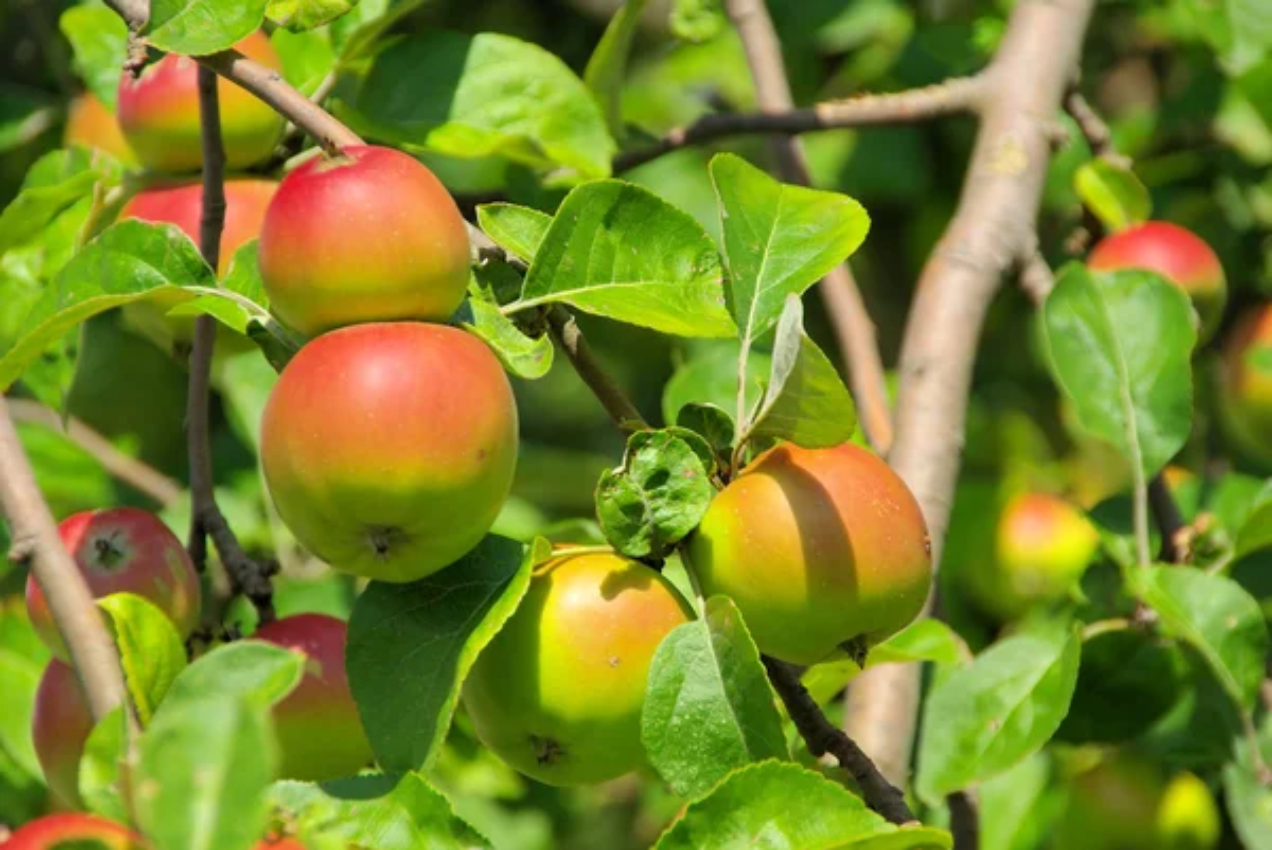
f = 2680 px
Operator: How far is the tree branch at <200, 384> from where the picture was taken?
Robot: 75.3 cm
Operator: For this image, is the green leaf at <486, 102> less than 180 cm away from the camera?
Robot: yep
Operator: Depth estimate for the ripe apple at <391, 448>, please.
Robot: 64.4 cm
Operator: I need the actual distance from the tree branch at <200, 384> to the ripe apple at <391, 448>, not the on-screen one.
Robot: 12.7 cm
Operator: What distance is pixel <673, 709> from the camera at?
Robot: 66.3 cm
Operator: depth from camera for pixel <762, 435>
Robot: 70.7 cm
